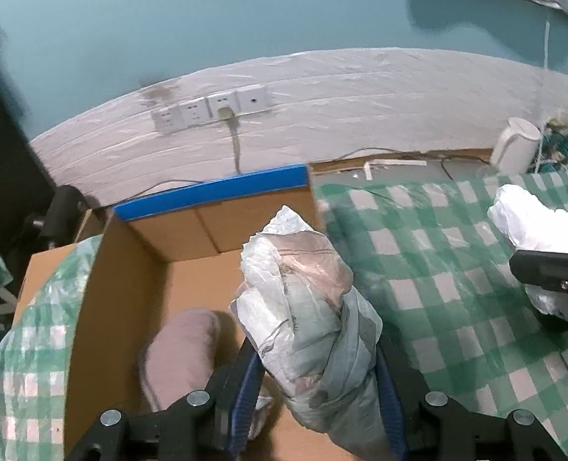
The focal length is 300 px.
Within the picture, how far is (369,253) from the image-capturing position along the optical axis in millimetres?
324

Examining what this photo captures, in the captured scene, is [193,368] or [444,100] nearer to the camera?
[193,368]

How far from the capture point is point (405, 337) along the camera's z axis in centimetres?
26.0

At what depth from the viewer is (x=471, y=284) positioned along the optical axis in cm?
30.1

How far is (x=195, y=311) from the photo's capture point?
0.956ft

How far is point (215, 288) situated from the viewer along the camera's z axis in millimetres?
346

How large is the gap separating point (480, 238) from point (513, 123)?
0.677 metres

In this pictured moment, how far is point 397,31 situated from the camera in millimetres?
642

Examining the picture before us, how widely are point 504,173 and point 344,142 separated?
550 millimetres

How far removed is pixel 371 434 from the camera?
0.093 metres

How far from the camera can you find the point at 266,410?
0.720 ft

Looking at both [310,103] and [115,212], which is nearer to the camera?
[115,212]

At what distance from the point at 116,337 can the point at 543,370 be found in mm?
466

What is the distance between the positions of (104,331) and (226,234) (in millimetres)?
176

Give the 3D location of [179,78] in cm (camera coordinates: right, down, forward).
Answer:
(-29.0, -41.5, 71.8)

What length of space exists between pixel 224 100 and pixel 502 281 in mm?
779

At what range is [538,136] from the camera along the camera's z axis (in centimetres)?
66.4

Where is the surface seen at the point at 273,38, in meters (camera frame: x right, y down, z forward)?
(-0.038, -0.491, 0.661)

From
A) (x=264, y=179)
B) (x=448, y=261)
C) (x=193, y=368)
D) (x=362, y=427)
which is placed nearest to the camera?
(x=362, y=427)

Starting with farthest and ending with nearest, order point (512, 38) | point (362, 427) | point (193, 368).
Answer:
point (512, 38) > point (193, 368) > point (362, 427)

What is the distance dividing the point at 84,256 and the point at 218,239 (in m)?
0.237

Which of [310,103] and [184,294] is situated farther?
[310,103]

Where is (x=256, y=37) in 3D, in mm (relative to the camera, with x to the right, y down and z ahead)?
(-81, -490, 656)
